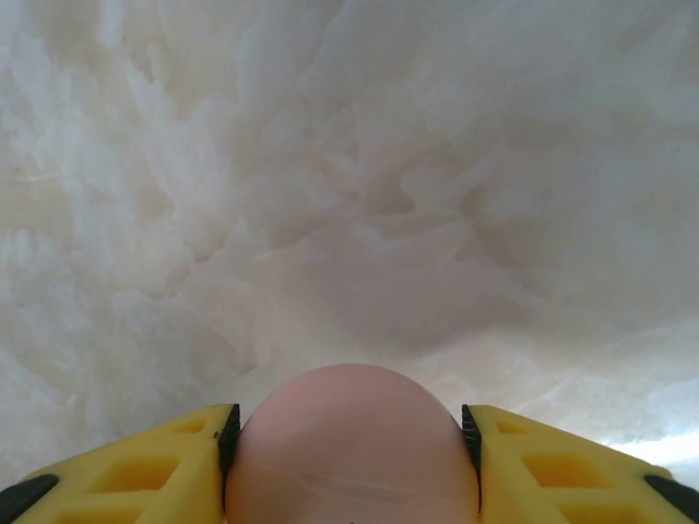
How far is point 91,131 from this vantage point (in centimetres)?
16.8

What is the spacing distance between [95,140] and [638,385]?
0.649ft

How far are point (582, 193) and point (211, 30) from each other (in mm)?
115

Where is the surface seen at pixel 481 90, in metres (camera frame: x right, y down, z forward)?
(0.031, -0.041, 0.100)

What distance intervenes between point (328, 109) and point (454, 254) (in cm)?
5.3

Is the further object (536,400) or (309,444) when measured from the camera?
(536,400)

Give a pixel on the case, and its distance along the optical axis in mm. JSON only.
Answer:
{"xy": [352, 465], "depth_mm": 76}

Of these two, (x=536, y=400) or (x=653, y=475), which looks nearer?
(x=653, y=475)

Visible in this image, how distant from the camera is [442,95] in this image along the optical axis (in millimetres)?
104

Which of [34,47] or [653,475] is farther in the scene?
[34,47]

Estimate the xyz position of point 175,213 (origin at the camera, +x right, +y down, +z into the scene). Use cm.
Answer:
(-6.4, -2.0, 15.8)

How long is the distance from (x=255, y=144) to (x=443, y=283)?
0.072 metres

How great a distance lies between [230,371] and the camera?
0.545 ft

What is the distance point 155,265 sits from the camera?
0.171m

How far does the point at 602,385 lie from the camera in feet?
0.342

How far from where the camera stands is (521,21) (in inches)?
3.65

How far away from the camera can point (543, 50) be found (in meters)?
0.092

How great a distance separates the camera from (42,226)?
0.663ft
